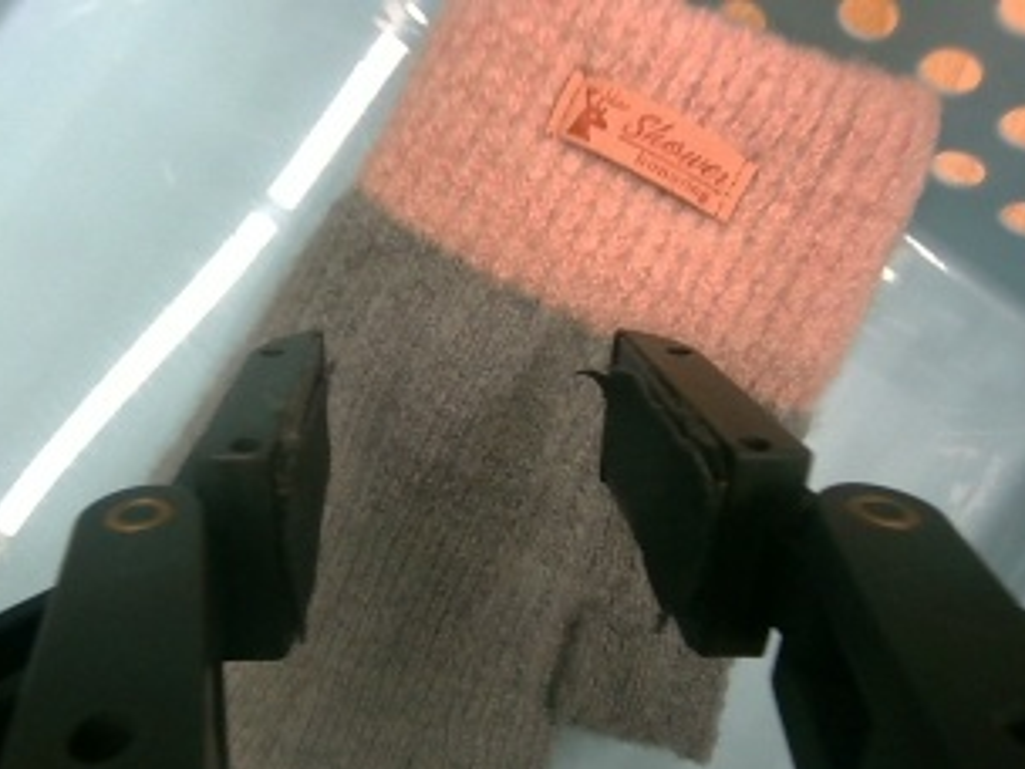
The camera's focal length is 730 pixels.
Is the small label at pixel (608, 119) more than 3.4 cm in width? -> No.
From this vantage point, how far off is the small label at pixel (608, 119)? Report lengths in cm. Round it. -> The small label at pixel (608, 119) has a depth from the camera of 14 cm.
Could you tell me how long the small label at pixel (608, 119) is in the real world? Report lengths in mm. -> The maximum extent of the small label at pixel (608, 119) is roughly 40 mm.
